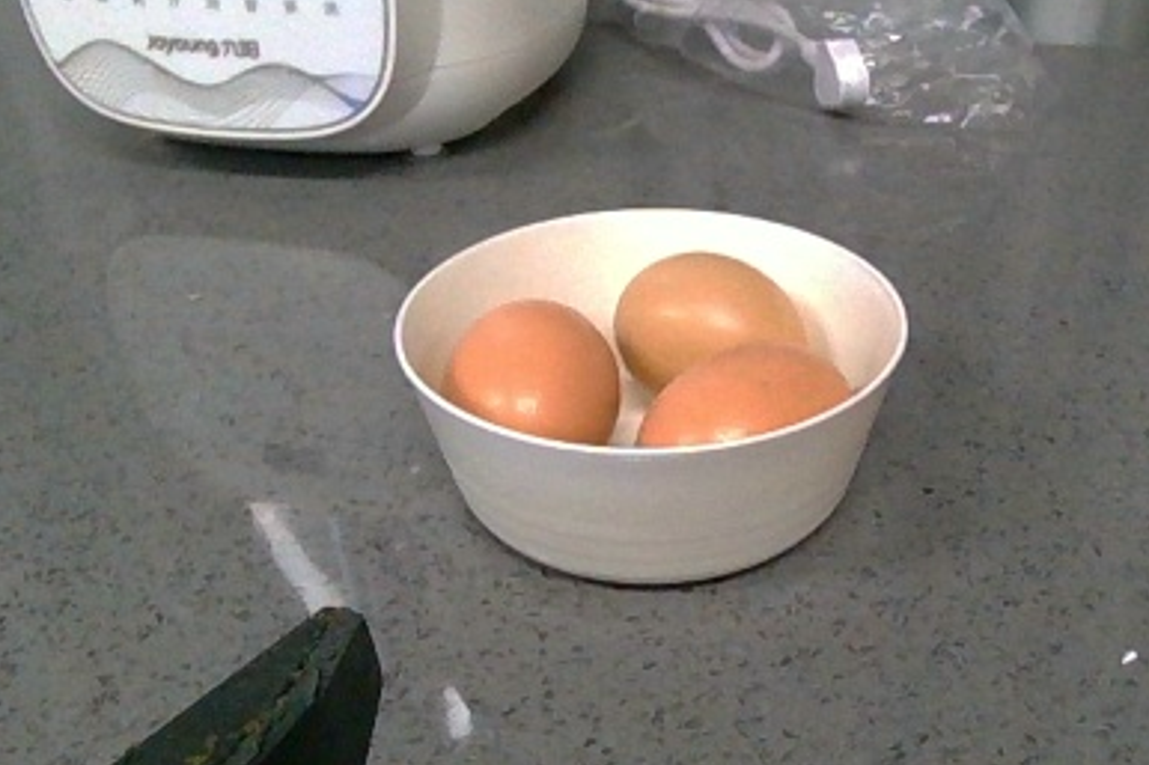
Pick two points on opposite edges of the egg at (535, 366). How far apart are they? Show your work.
Actual span ≈ 4.1 cm
Opposite edges: (456, 340), (619, 395)
Span in the image = √((619 − 456)² + (395 − 340)²) = 172 px
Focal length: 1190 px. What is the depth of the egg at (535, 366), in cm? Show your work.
Distance from the camera = focal length × actual span ÷ span in the image = 1190 × 4.1 ÷ 172 = 28.4 cm
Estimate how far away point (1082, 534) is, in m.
0.289
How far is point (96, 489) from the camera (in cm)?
30.0
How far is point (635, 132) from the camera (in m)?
0.543
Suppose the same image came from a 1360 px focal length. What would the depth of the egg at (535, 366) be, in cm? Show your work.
Distance from the camera = focal length × actual span ÷ span in the image = 1360 × 4.1 ÷ 172 = 32.4 cm
